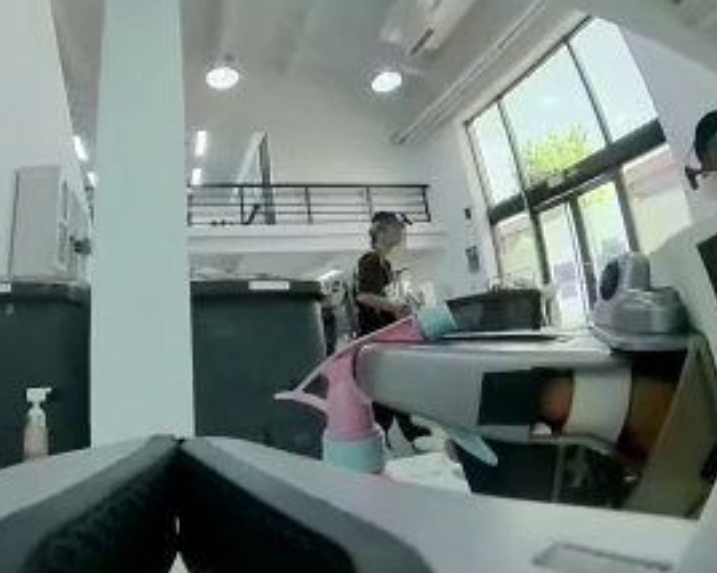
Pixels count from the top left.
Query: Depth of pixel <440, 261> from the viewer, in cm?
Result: 783.3 centimeters from the camera.
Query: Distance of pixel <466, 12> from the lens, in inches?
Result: 217.8 inches from the camera.
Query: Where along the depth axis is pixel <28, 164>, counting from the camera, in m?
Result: 1.794 meters from the camera.
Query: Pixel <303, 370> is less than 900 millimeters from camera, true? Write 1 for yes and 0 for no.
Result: 0
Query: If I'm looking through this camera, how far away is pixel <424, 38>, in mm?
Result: I'd say 5418 millimeters.
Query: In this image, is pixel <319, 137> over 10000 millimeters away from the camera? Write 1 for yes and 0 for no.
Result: 0
